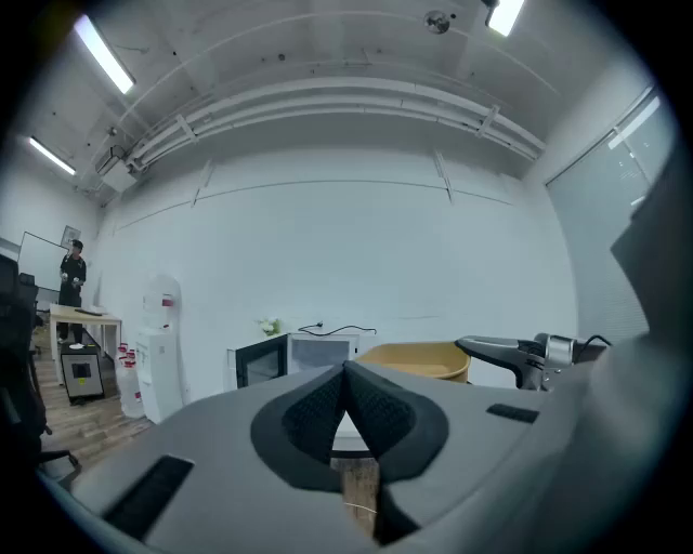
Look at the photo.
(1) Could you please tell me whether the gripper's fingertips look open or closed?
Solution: Closed, or nearly so
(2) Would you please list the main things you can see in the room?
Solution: Gripper, person, table, water dispenser, water bottles, microwave-like appliance, yellow bin, robotic device, ceiling lights, whiteboard
(3) Compute the depth of the surface at column 491, row 277 in camera coordinates. (Unit: cm)
Solution: 118.8 cm
(4) The container at column 417, row 361 or the surface at column 213, row 209, farther from camera?
Solution: the surface at column 213, row 209
(5) Guess how far the surface at column 493, row 295 is from the lens. (Unit: cm)
Solution: 114.8 cm
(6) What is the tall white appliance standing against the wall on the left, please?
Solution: A water dispenser
(7) The surface at column 460, row 303 — depth? (Unit: cm)
Solution: 113.2 cm
